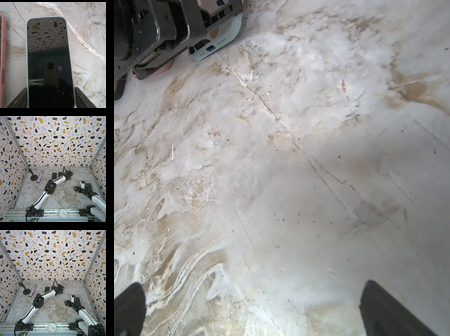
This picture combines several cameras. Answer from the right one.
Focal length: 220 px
With the pale mint soft phone case at (235, 30) as zero, what's the depth of pixel (158, 117)? -> roughly 3.5 cm
Where along the depth axis is pixel (342, 130), counting from the camera? -> roughly 16.2 cm
Find the distance between pixel (209, 272) and the camera. -> roughly 18.2 cm
How much further from the camera does pixel (260, 289) appear to be than pixel (427, 274)? -> roughly 3.2 cm
Pixel (342, 130) is how far from the pale mint soft phone case at (235, 30)? -> roughly 14.3 cm
Report the depth value at pixel (377, 271). -> roughly 13.9 cm
Tell me how far into the scene pixel (193, 20) sits, measured from the camera. -> roughly 14.1 cm
